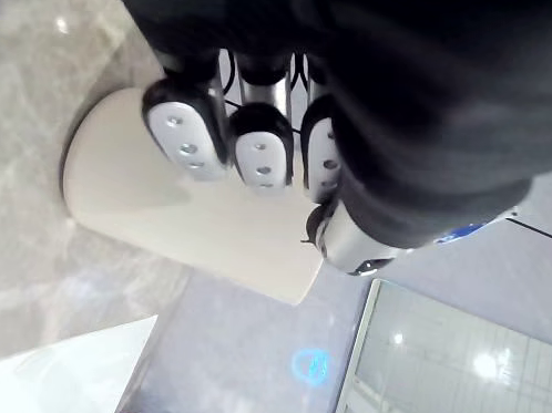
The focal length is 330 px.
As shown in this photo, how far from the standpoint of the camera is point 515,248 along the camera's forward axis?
597 millimetres

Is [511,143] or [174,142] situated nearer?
[511,143]

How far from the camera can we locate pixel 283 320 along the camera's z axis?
22.09 inches

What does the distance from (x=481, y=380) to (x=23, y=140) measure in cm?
70.7

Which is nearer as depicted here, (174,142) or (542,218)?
(174,142)

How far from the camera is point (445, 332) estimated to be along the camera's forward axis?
22.63 inches

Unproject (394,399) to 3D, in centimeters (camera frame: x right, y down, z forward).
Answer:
(19.6, 32.0, 55.1)

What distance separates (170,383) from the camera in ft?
1.738

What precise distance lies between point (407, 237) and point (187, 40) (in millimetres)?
71

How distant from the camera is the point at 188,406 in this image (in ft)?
1.730

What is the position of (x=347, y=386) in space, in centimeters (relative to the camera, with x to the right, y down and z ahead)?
(11.8, 29.5, 54.9)

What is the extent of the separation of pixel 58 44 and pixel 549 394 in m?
0.815

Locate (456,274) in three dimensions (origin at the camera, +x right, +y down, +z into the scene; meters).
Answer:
(0.328, 0.124, 0.589)

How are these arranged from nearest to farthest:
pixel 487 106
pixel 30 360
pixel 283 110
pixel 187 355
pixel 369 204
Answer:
pixel 487 106, pixel 369 204, pixel 283 110, pixel 30 360, pixel 187 355

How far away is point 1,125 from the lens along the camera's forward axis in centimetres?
10.5

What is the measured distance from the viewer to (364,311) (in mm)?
574

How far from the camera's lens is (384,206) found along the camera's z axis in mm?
82

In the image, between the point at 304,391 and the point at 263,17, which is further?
the point at 304,391

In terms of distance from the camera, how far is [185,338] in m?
0.543

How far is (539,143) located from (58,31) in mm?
134

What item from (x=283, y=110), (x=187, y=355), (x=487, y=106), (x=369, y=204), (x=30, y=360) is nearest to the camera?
(x=487, y=106)

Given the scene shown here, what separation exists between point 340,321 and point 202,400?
243 mm

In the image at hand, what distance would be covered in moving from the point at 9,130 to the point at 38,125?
0.039 ft
